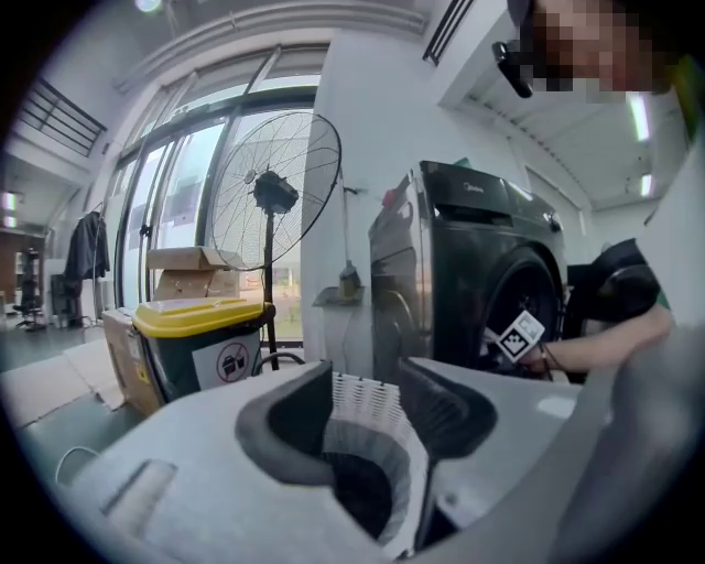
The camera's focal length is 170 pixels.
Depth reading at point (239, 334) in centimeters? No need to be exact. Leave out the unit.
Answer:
40
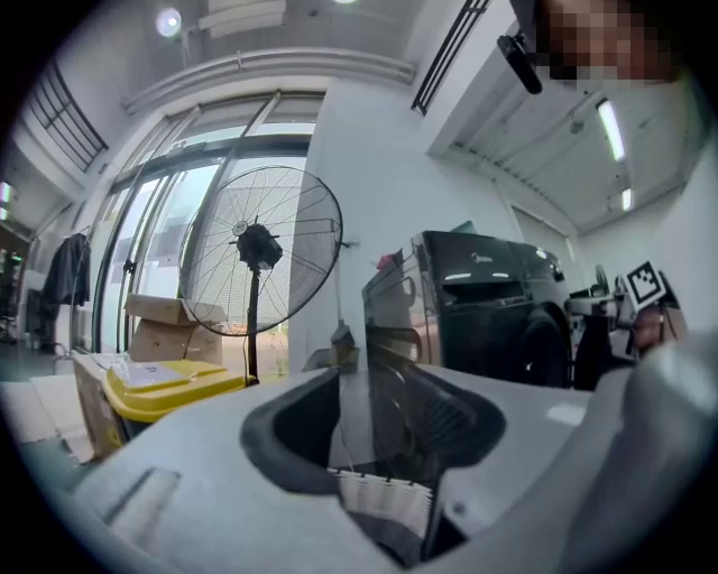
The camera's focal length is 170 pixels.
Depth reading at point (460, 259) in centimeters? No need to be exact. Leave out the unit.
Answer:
25
